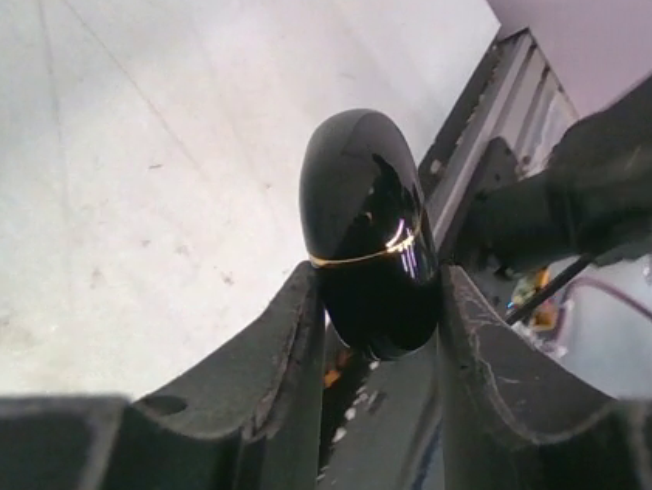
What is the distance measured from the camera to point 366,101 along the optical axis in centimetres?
42.6

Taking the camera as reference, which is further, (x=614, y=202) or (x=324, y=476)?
(x=614, y=202)

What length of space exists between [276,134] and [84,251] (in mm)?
129

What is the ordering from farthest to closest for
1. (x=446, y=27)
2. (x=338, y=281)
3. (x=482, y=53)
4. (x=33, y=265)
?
1. (x=482, y=53)
2. (x=446, y=27)
3. (x=33, y=265)
4. (x=338, y=281)

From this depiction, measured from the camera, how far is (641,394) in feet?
2.01

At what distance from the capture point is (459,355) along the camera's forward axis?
0.339ft

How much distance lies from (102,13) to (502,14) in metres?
0.50

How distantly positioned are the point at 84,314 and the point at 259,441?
0.20m

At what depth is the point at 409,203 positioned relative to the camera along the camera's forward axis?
4.85 inches

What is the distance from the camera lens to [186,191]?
303 millimetres

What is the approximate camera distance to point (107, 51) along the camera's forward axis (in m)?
0.29

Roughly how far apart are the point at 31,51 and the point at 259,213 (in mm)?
120

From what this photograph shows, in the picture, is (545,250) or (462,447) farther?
(545,250)

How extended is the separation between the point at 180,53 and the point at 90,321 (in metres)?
0.14

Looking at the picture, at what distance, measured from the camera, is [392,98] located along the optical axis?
17.76 inches

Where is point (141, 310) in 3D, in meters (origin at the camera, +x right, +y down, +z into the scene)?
(-0.071, 0.025, 0.271)

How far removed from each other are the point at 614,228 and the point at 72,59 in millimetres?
300

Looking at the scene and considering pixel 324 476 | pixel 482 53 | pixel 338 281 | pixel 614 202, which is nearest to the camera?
pixel 338 281

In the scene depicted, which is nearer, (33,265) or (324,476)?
(33,265)

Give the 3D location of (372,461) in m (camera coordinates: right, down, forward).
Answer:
(0.024, 0.106, 0.334)

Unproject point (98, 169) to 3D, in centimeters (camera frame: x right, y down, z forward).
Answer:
(-9.0, -3.0, 27.5)

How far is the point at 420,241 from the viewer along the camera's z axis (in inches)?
4.89

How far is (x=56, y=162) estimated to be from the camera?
10.35 inches
